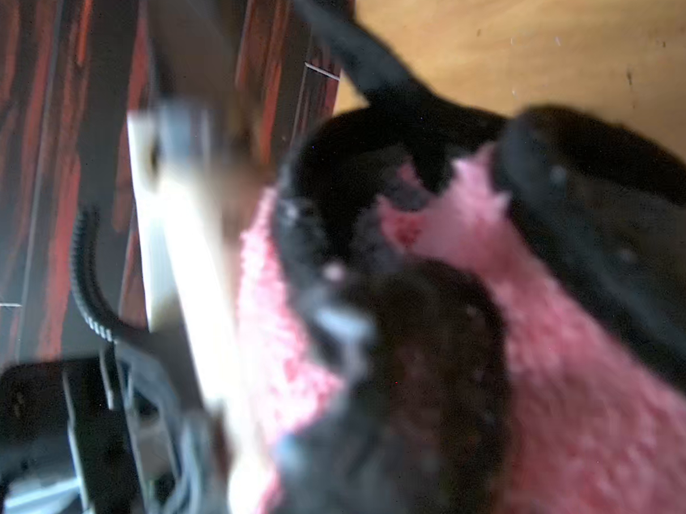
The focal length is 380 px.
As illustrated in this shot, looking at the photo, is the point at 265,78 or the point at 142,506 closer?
the point at 142,506

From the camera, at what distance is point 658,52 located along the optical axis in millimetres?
215

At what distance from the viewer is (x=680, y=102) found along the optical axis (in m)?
0.201

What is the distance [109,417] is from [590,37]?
35.5 centimetres

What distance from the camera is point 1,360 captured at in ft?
2.160

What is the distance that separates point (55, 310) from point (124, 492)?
642mm

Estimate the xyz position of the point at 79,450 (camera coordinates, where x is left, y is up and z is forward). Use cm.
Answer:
(8.1, -5.7, 13.8)

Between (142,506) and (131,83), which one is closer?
(142,506)

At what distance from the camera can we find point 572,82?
268 millimetres

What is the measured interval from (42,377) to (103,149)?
539 mm

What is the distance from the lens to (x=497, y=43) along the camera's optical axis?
13.62 inches

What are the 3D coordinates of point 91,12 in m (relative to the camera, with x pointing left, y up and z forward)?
(0.347, 0.324, 0.598)

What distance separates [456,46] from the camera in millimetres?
401

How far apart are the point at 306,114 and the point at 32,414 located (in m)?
0.652

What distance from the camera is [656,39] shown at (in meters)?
0.217

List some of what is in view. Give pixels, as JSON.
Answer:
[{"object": "rag", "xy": [595, 427]}]

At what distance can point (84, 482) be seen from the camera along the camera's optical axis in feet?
0.449
